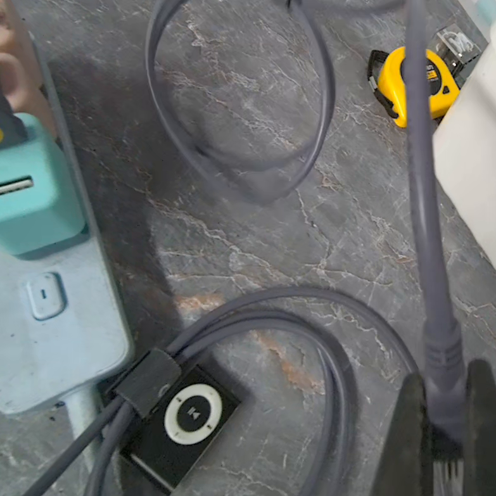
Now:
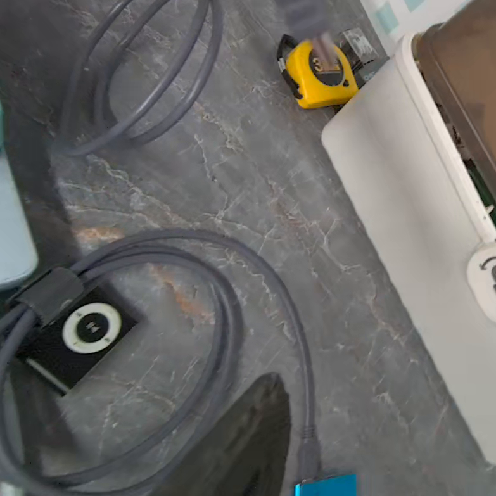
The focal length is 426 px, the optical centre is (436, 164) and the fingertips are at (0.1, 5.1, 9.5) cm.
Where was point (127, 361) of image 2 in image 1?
[235, 446]
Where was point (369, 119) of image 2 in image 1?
[475, 128]
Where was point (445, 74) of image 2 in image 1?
out of view
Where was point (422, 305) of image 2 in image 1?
out of view
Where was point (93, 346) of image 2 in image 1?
[195, 435]
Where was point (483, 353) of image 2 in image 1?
out of view
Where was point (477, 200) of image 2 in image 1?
out of view
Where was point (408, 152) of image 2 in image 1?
out of view
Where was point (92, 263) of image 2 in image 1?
[190, 338]
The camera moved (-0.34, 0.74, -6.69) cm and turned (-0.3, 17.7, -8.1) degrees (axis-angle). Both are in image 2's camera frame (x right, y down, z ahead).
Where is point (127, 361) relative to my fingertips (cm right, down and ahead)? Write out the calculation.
Match in image 1: (235, 446)
Lens distortion: small
Without the rotation = (235, 446) rotated by (0.3, -17.7, 8.1) degrees = (-12, 465)
Disparity in x = -12 - 127 = -139 px
Pixels from centre = -12 - 436 = -448 px
Depth = (focal length * move right - pixels from centre * move ahead) / disparity = (426 * (-0.34) - (-448) * (-6.69)) / (-139) = (-144.84 - 2997.12) / (-139) = -3141.96 / (-139) = 22.6 cm
Right of the camera ~ -16.4 cm
Down from the camera ~ 9.8 cm
Offset = (right, down, depth) - fingertips = (-16.4, 9.8, 22.6) - (0.1, 5.1, 9.5) = (-16.5, 4.7, 13.1) cm
Between the fingers? no
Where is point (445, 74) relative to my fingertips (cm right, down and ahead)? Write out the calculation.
Match in image 1: out of view, so can't triangulate
Depth by eye ~ 26.8 cm
Right of the camera ~ 0.5 cm
Down from the camera ~ -5.3 cm
Offset = (right, down, depth) - fingertips = (0.5, -5.3, 26.8) - (0.1, 5.1, 9.5) = (0.4, -10.4, 17.3) cm
Between the fingers? no
